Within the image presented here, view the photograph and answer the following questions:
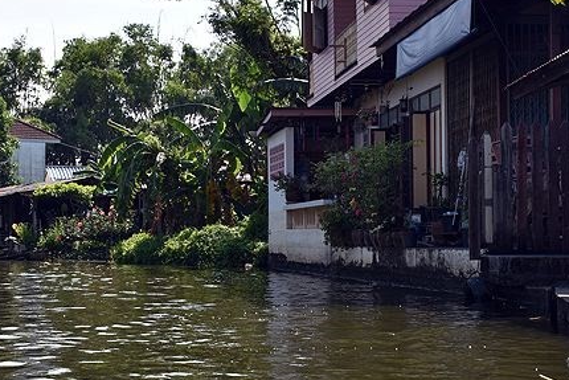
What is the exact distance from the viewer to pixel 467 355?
9.52 m

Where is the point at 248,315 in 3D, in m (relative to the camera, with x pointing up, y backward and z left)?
(-1.53, -14.06, 0.44)

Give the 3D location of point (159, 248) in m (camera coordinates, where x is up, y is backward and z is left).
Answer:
(-1.83, -36.14, 3.93)

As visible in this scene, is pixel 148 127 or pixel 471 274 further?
pixel 148 127

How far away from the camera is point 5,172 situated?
53.2m

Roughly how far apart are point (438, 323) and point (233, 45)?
3785 centimetres

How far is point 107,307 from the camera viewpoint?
51.8 feet

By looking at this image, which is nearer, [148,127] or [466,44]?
[466,44]

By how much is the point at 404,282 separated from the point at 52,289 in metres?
6.53

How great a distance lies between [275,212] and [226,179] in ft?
21.5

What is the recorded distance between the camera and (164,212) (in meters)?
38.9

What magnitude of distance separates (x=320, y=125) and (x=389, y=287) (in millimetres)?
10578

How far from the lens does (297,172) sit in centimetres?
2788

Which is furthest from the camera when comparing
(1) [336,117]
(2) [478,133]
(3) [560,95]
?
(1) [336,117]

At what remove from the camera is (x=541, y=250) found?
13490mm

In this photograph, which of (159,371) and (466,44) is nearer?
(159,371)

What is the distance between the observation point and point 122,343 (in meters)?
10.9

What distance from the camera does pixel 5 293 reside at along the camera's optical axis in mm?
19634

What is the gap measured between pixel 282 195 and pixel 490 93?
1075 cm

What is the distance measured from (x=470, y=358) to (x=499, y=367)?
548 mm

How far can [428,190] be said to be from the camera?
858 inches

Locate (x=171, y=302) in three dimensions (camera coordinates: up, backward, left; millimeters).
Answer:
(-1640, -16786, 1650)

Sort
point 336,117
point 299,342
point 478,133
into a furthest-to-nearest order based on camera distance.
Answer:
point 336,117
point 478,133
point 299,342
